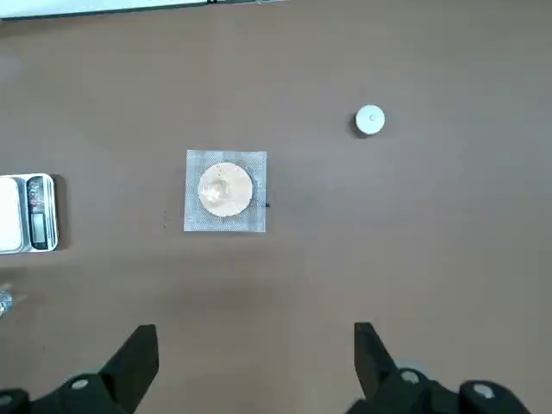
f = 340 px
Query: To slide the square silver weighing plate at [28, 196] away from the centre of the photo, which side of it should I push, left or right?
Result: right
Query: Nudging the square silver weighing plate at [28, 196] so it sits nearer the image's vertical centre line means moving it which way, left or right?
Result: right
